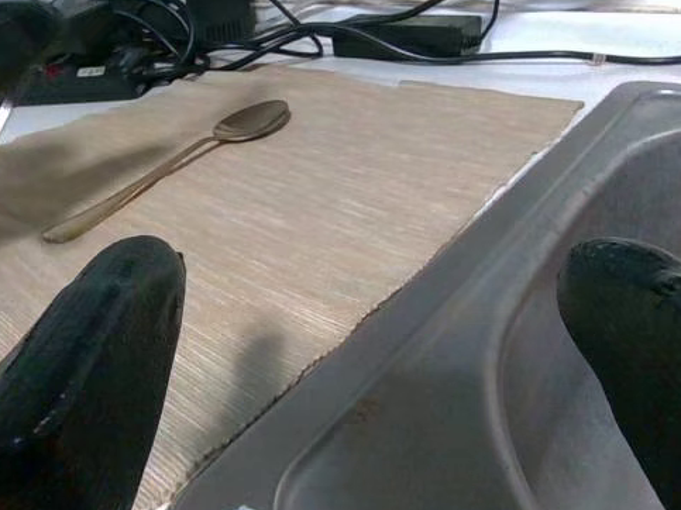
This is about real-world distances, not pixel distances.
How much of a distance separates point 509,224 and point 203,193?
15.5 cm

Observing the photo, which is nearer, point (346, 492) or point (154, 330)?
point (154, 330)

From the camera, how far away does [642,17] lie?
1.427 ft

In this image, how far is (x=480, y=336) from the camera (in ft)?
0.60

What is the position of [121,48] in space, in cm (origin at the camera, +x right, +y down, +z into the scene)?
(-20.0, -18.9, 49.9)

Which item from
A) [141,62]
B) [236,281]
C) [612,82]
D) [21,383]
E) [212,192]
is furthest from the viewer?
[141,62]

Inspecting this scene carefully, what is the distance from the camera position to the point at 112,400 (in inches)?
2.77

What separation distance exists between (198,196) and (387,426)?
179 mm

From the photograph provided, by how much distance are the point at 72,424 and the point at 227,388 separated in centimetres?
11.2

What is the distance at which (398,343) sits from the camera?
180 mm

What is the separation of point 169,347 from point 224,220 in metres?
0.18

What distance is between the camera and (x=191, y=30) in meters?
0.49

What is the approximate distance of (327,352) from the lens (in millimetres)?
181

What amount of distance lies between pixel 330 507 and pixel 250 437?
0.03 meters

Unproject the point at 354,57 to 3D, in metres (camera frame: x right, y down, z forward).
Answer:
(0.014, -0.190, 0.527)

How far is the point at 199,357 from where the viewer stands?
0.604 feet

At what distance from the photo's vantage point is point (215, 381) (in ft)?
0.57

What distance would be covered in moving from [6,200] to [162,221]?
110mm

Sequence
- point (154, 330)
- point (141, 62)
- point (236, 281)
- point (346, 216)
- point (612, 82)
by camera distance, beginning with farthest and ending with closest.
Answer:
1. point (141, 62)
2. point (612, 82)
3. point (346, 216)
4. point (236, 281)
5. point (154, 330)

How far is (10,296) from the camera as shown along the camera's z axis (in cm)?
22.6

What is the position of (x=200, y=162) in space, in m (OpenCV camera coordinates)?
(-0.083, -0.055, 0.331)

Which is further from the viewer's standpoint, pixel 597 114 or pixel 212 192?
pixel 597 114

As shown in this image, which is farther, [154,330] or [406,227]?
[406,227]
